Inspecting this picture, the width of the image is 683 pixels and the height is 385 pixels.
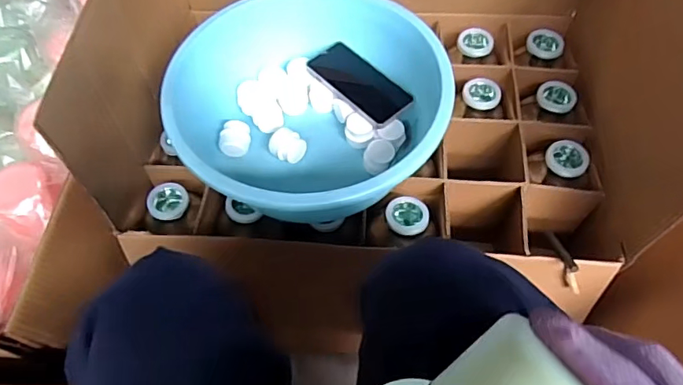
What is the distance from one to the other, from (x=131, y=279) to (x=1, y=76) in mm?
538

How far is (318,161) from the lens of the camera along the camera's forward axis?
2.440ft

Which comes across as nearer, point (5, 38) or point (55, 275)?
point (55, 275)

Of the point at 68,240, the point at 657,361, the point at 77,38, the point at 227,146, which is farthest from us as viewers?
the point at 227,146

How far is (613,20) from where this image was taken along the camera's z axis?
28.54 inches

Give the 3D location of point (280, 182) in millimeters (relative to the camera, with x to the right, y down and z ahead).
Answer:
(-89, -15, 725)

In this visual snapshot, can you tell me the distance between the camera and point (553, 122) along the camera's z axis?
0.793 meters

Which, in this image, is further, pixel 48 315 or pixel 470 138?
pixel 470 138

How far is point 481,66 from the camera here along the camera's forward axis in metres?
0.835

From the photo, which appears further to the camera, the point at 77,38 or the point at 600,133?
the point at 600,133

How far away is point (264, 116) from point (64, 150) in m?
0.288

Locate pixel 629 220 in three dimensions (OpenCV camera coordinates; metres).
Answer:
(0.365, 0.036, 0.650)

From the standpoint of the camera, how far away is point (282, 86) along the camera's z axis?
0.761 metres

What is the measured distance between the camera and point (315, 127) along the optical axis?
29.85 inches

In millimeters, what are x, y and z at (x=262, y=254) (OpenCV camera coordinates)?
(-124, 97, 782)

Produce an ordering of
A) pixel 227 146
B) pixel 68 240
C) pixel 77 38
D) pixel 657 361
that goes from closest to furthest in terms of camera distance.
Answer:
1. pixel 657 361
2. pixel 77 38
3. pixel 68 240
4. pixel 227 146

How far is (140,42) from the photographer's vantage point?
70.5 centimetres

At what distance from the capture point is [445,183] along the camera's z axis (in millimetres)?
703

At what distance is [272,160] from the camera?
726 mm

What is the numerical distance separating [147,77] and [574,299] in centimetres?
66.6

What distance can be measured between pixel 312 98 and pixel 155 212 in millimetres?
282

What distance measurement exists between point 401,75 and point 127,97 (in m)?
0.379

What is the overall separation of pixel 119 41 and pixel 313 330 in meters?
0.504
